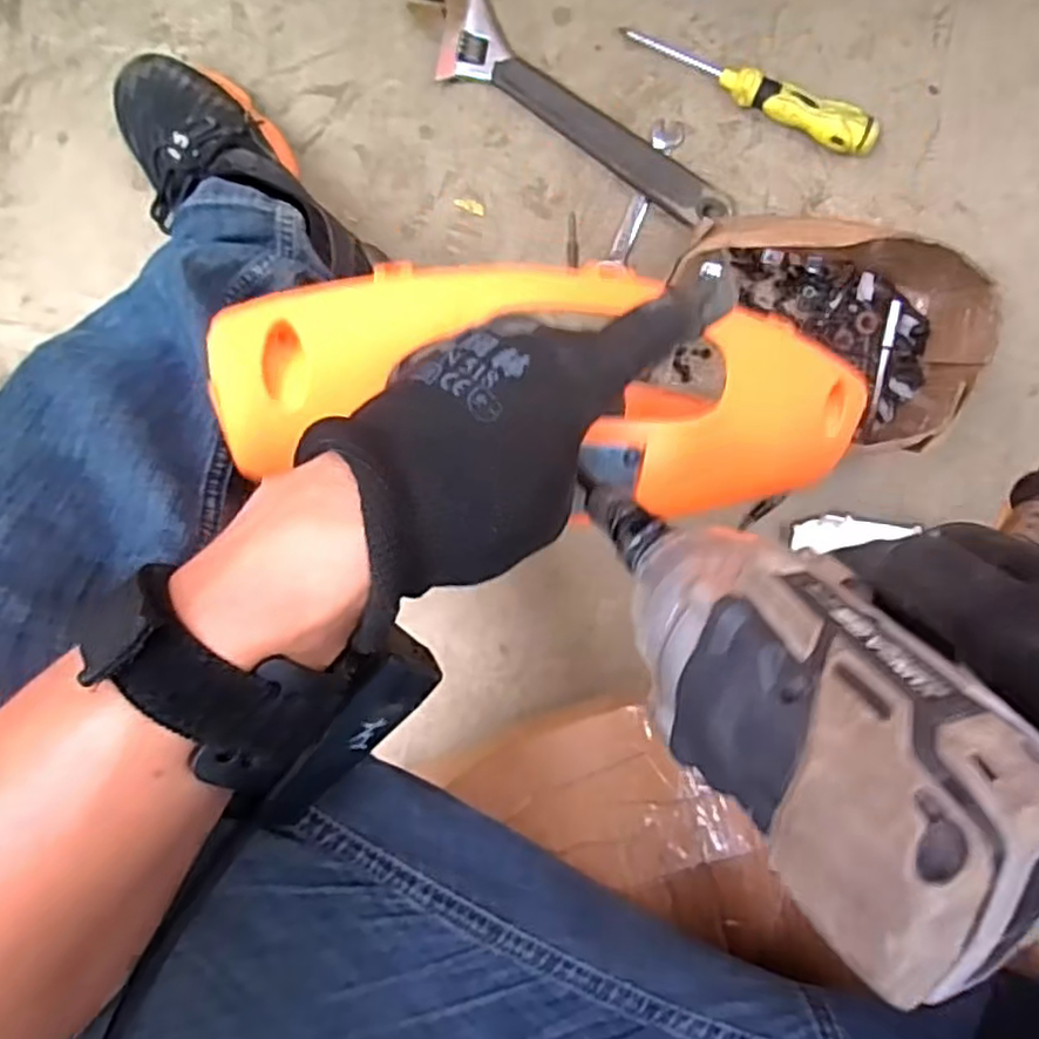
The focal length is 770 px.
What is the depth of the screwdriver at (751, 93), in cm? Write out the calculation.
Edges: (619, 31), (878, 135)
Physical size across the line of sight: about 20.7 cm
Size in the image = sqrt((878 - 619)^2 + (135 - 31)^2) = 279 px
Depth = focal length * physical size / size in the image = 770 * 20.7 / 279 = 57.1 cm
